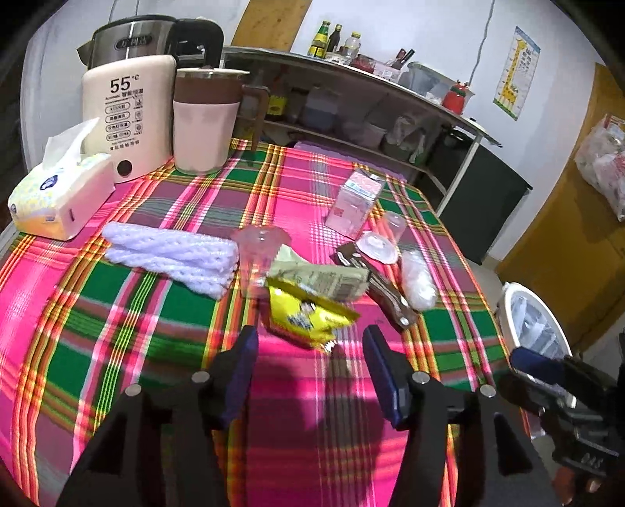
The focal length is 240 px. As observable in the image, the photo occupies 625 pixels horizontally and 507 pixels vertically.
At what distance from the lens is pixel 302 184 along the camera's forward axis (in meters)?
0.300

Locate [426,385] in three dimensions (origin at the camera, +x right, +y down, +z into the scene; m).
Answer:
(0.041, 0.041, 0.069)

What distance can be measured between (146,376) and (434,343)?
212mm

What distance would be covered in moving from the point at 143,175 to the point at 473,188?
1.434m

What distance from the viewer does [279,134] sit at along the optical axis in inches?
42.00

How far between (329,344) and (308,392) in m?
0.038

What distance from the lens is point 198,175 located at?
0.262 metres

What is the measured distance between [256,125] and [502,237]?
1651 millimetres

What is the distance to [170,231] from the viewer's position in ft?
0.486

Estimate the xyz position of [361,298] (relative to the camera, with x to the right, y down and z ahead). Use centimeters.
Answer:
(4.3, 2.4, 19.1)

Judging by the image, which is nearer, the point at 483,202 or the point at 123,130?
the point at 123,130

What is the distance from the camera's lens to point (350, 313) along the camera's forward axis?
123 millimetres

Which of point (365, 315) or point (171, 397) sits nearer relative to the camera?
point (171, 397)

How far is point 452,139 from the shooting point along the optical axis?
977 mm

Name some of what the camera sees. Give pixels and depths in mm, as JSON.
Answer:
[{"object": "yellow wrapper", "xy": [309, 316], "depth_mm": 123}, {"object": "plaid tablecloth", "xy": [156, 343], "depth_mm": 121}]

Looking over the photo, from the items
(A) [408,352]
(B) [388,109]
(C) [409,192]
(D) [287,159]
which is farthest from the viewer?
(B) [388,109]

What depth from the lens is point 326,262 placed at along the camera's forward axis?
209 mm

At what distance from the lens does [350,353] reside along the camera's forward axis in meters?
0.154
